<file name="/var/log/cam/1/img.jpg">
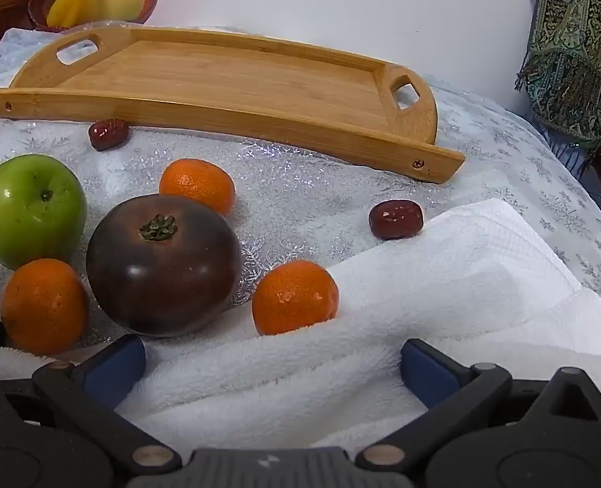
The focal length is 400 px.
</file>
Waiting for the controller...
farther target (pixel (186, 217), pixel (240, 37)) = Pixel (240, 37)
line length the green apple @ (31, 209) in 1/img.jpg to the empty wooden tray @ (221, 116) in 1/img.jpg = 141mm
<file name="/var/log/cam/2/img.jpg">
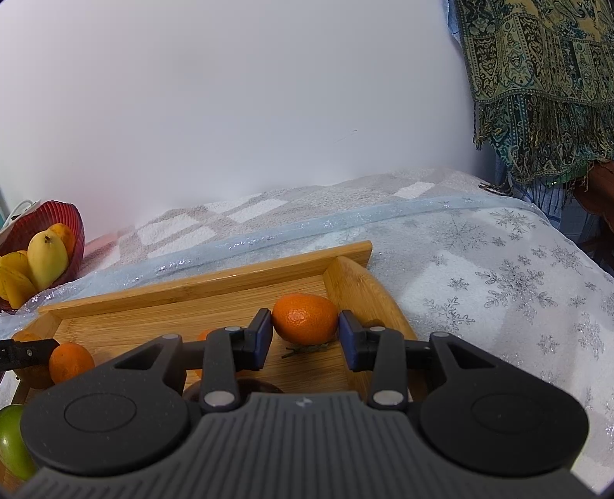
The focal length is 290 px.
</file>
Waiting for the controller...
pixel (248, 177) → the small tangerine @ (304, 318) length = 415mm
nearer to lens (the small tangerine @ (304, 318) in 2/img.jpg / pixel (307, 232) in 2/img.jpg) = The small tangerine @ (304, 318) in 2/img.jpg
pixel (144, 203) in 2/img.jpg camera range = 507mm
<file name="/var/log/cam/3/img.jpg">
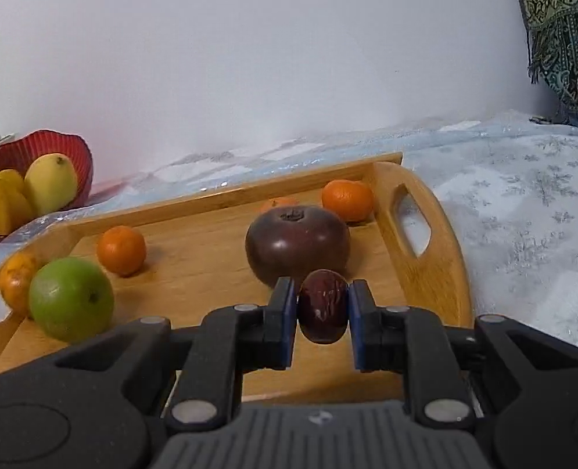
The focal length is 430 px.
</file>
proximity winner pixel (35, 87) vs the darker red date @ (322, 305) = The darker red date @ (322, 305)
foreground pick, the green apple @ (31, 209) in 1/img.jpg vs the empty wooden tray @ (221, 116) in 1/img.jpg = The green apple
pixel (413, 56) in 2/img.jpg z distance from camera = 394mm
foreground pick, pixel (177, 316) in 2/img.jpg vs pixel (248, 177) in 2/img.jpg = Pixel (177, 316) in 2/img.jpg
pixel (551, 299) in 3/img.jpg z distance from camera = 217mm
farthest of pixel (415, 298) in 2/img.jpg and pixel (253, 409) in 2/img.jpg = Pixel (415, 298) in 2/img.jpg
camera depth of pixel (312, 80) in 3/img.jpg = 654mm
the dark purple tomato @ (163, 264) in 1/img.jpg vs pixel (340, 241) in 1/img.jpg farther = Pixel (340, 241) in 1/img.jpg
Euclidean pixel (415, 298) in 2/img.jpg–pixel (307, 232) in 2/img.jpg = 144mm
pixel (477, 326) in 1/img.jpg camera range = 170mm
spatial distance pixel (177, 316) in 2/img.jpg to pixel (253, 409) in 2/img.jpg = 191mm
